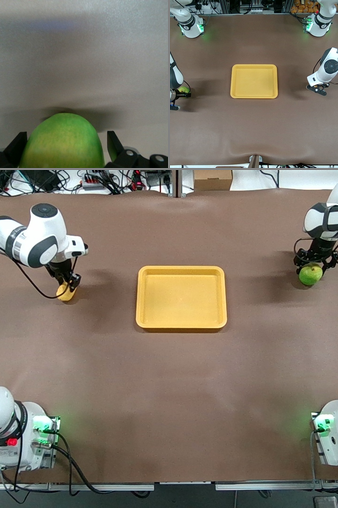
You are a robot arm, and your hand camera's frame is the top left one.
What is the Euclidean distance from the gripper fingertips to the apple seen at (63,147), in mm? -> Roughly 61 millimeters.
